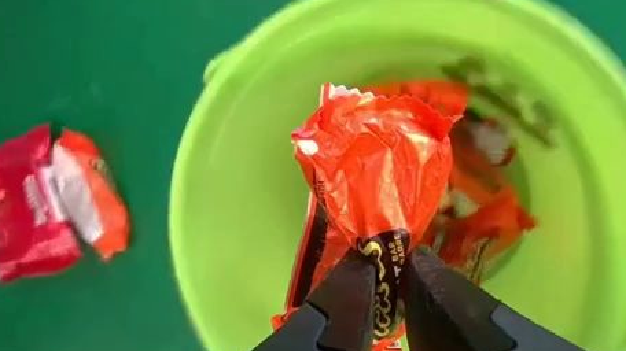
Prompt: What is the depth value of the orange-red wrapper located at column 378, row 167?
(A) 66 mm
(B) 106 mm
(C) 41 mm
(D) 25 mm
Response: B

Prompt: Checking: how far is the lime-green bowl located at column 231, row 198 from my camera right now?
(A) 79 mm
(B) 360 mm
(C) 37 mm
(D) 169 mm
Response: D

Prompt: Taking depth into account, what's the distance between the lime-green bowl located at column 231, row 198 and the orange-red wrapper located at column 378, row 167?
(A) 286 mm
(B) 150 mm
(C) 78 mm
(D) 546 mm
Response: C

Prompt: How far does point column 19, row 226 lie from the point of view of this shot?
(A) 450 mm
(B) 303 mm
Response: B

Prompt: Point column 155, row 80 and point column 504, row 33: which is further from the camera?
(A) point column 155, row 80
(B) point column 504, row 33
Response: A

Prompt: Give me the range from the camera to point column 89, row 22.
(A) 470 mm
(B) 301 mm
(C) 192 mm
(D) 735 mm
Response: B

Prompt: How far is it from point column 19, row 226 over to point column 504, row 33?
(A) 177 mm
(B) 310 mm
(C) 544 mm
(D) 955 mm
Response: B

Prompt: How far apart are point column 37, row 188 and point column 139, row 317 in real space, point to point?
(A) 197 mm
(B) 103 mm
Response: B

